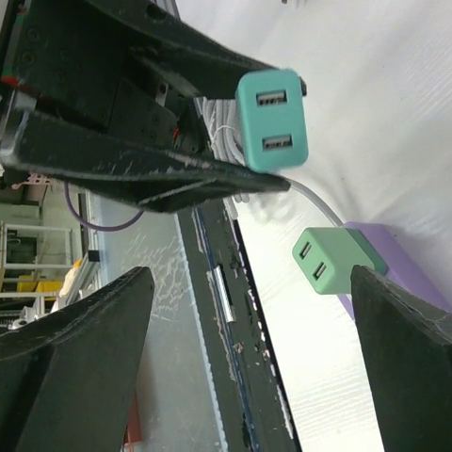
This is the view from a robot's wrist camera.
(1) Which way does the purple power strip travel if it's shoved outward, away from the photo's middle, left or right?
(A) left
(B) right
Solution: B
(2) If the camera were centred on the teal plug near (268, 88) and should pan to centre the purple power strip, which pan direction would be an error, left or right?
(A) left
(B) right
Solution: A
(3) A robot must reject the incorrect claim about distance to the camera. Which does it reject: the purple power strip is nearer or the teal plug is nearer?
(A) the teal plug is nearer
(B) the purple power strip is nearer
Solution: B
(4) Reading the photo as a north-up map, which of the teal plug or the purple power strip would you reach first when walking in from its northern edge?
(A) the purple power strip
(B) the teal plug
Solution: B
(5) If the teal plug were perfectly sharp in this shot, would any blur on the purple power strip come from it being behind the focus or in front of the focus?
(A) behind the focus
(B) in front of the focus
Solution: A
